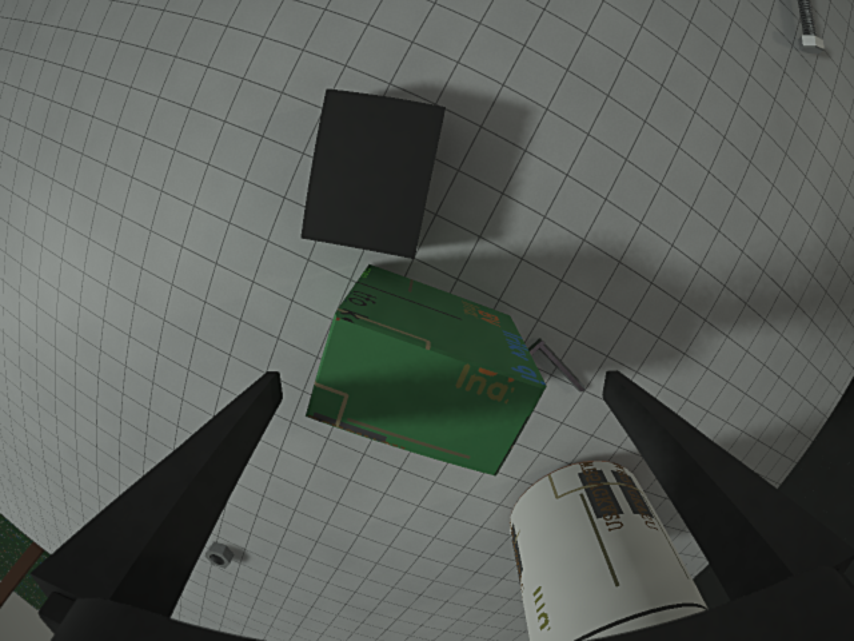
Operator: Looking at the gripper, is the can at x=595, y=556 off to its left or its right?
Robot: right
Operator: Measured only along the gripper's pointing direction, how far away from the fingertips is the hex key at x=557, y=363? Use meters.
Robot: 0.043
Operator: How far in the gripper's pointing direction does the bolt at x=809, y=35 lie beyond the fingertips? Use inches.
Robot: 1.2
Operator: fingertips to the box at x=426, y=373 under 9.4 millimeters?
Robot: Nope.
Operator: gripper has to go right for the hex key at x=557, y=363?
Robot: Yep.
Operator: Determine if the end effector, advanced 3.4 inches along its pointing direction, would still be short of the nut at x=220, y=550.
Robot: Nope.
